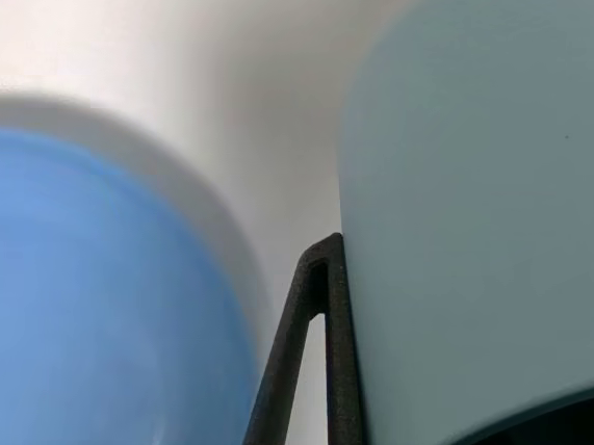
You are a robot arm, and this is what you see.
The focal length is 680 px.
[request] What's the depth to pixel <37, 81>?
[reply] 26.5 cm
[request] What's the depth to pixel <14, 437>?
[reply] 25.6 cm
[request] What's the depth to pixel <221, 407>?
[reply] 24.9 cm
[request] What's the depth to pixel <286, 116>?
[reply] 26.1 cm
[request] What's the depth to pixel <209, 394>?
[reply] 25.0 cm
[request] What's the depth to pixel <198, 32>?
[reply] 26.3 cm
